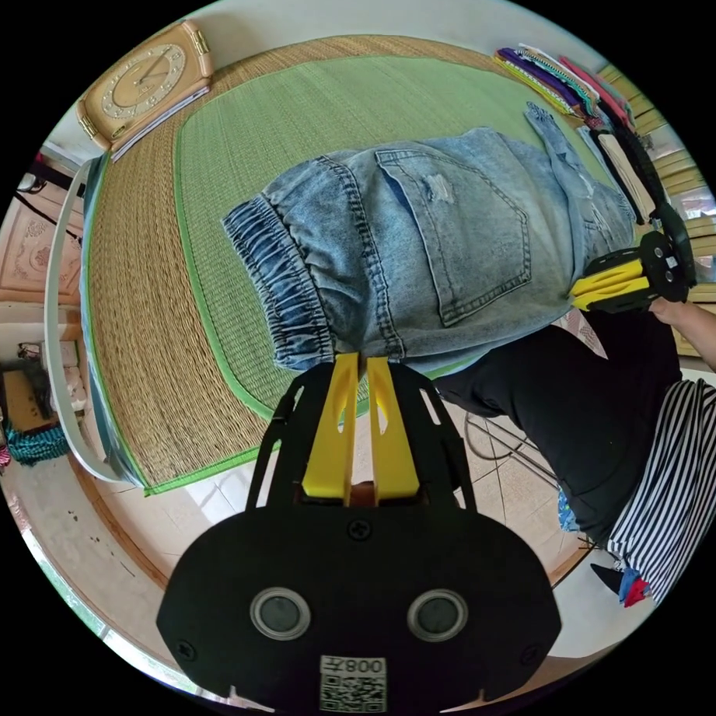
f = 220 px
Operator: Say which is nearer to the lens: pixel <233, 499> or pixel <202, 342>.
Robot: pixel <202, 342>
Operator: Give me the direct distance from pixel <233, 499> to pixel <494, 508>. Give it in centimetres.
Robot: around 146.6 centimeters
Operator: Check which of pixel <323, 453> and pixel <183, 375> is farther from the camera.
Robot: pixel <183, 375>
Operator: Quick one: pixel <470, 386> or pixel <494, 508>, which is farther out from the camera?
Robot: pixel <494, 508>
